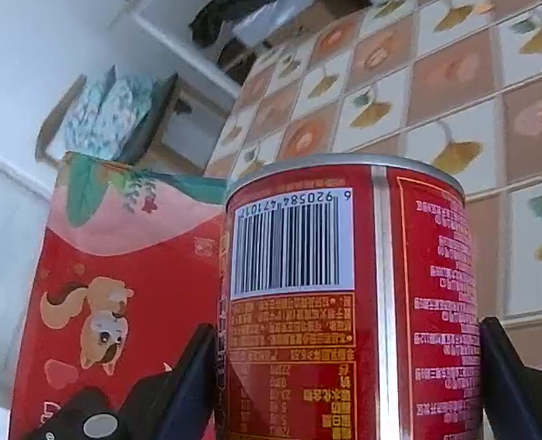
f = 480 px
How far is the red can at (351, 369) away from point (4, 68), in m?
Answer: 2.004m
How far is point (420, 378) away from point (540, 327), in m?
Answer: 0.193m
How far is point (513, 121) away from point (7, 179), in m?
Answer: 1.936m
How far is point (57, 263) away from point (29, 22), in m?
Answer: 1.894m
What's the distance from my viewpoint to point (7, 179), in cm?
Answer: 176.8cm
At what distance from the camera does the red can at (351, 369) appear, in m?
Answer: 0.083m
